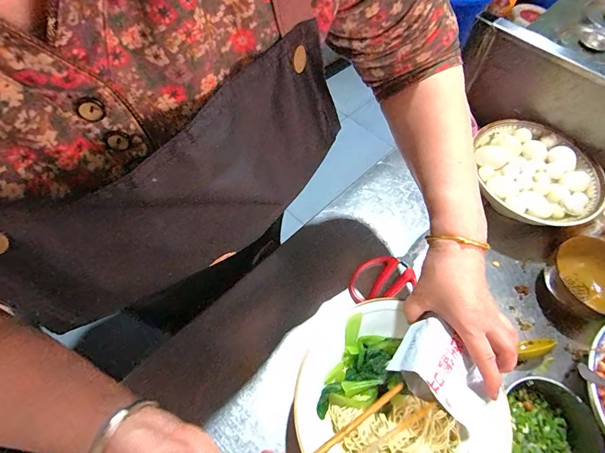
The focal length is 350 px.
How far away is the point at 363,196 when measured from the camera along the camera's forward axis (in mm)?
595

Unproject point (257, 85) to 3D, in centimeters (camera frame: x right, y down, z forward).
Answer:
(-2.6, -8.4, 21.2)

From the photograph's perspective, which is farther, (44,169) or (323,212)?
(323,212)

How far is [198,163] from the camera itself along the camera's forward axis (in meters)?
0.21

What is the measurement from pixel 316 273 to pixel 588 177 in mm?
454

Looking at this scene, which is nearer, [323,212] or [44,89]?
[44,89]

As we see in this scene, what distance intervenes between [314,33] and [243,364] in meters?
0.42

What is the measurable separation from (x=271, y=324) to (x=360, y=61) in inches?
14.74

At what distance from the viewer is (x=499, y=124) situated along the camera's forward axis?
23.23 inches

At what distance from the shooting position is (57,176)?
19.8 cm

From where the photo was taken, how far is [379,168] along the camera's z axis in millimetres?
624

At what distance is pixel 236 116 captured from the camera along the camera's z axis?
21.3 centimetres

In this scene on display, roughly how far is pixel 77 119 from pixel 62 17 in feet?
0.15

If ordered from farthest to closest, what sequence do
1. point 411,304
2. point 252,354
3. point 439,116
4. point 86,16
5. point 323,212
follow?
point 323,212
point 252,354
point 411,304
point 439,116
point 86,16

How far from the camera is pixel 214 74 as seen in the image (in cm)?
19.6

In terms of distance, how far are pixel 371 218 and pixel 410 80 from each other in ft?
0.92

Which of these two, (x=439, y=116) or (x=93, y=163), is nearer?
(x=93, y=163)

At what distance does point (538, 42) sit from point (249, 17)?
0.53 meters

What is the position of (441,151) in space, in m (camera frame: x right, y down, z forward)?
(0.130, -0.069, 0.321)

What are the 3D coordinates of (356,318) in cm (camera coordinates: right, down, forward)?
(6.5, 10.9, 41.5)

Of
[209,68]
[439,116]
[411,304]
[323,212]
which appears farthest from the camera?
[323,212]

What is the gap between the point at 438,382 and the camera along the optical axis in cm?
31.6

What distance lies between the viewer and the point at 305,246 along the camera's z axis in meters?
0.57
